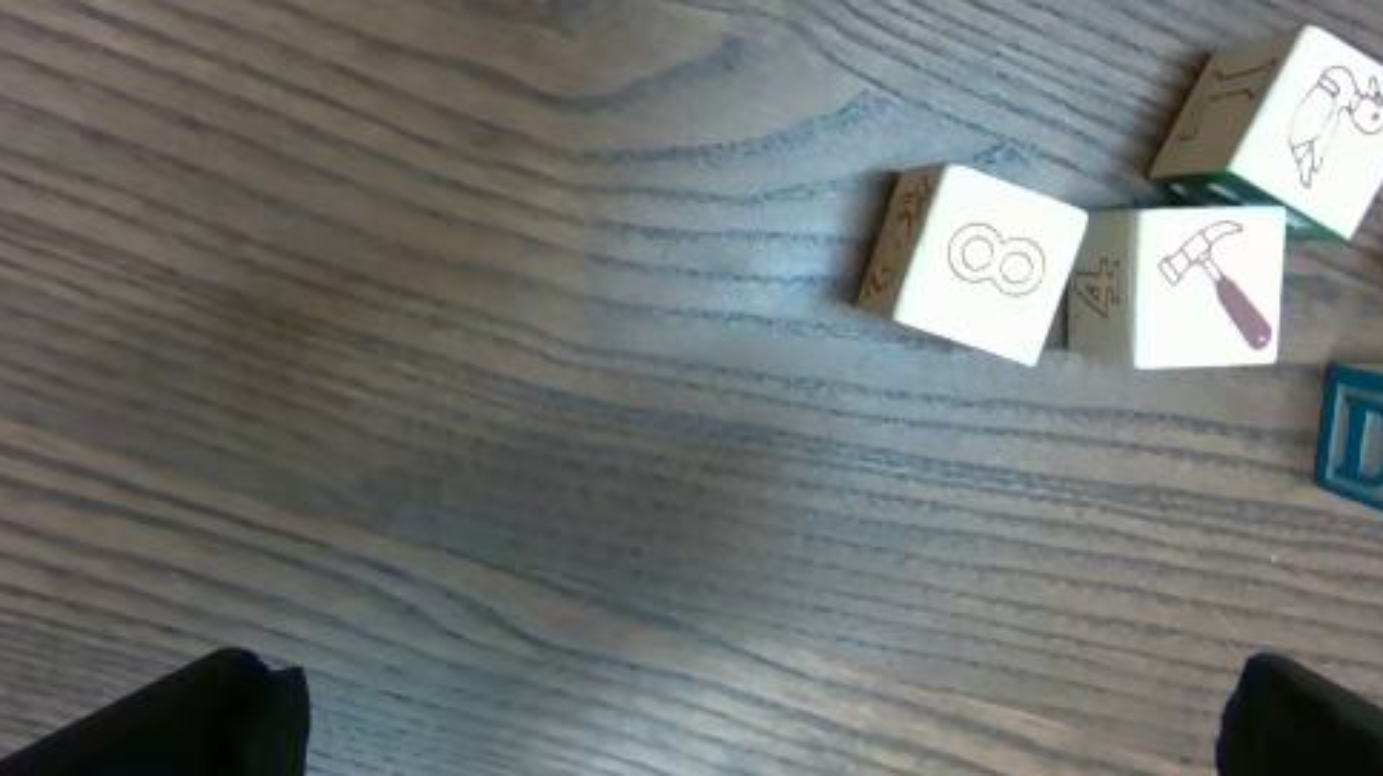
To grasp the bird cube at (1298, 115), what opening width is needed? A rough figure will do. Answer: about 0.04 meters
The hammer cube at (1175, 279) is how far from the bird cube at (1298, 115)? A rough figure will do. Answer: about 0.04 meters
